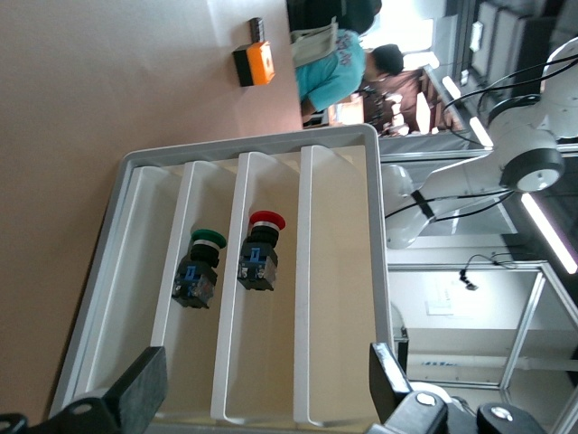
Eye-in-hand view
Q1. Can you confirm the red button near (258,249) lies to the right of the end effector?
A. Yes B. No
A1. B

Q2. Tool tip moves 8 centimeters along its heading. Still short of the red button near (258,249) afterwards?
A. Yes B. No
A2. A

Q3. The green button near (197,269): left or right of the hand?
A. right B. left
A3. B

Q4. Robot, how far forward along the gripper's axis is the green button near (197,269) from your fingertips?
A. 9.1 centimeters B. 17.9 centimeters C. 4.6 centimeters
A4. B

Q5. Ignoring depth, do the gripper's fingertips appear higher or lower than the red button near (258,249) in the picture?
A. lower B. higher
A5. A

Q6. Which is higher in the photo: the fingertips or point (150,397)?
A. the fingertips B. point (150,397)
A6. A

